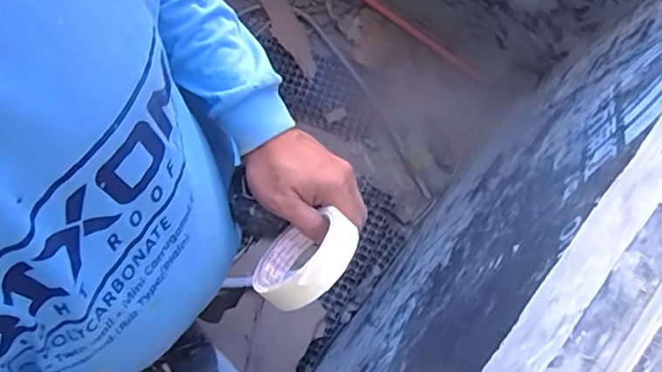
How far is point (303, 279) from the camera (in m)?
0.426
